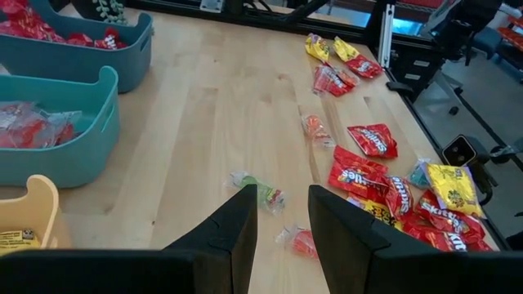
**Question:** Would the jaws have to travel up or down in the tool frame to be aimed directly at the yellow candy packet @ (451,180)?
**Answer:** Down.

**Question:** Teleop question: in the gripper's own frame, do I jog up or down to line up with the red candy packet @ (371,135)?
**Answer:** Down.

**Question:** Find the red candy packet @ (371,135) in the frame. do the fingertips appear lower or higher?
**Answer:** Lower.

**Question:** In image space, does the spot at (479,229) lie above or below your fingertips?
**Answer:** Below.

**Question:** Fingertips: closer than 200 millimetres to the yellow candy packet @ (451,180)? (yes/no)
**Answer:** No.

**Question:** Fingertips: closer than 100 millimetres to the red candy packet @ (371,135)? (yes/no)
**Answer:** No.

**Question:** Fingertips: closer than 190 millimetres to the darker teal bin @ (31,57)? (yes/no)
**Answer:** No.

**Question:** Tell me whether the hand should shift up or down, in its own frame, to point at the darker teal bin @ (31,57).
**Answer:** Up.

